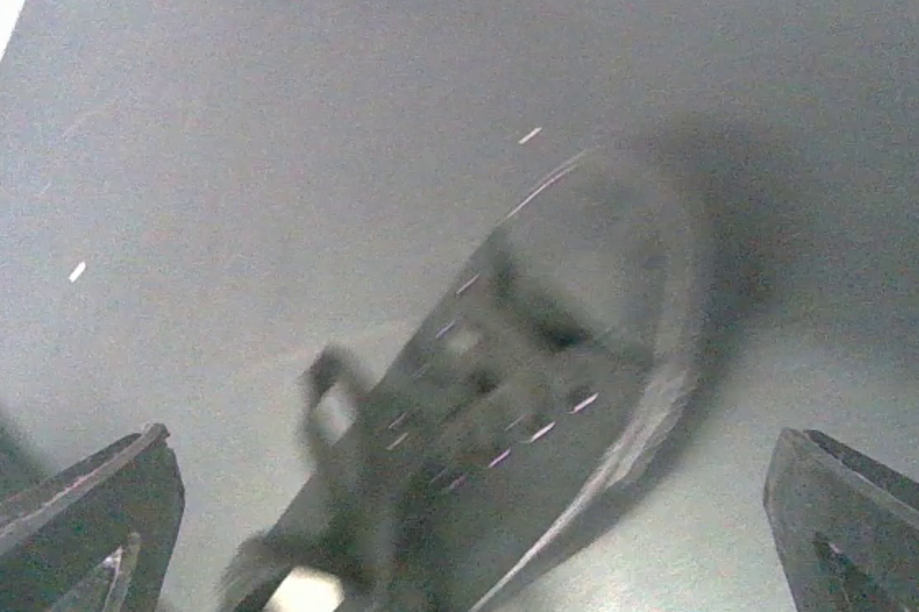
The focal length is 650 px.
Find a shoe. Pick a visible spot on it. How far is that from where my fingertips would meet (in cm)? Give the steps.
Where the fingertips would meet: pixel (473, 465), depth: about 9.6 cm
Shoe: pixel (535, 394), depth: about 18.7 cm
Ahead = object depth - fingertip depth = 18.7 - 9.6 = 9.1 cm
Right of the fingertips: about 2.1 cm
Down from the fingertips: about 1.1 cm
Total distance = sqrt(ahead^2 + right^2 + down^2) = sqrt(9.1^2 + 2.1^2 + 1.1^2) = 9.4 cm
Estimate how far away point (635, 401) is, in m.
0.179
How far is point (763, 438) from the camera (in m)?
0.192
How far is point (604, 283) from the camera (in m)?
0.181
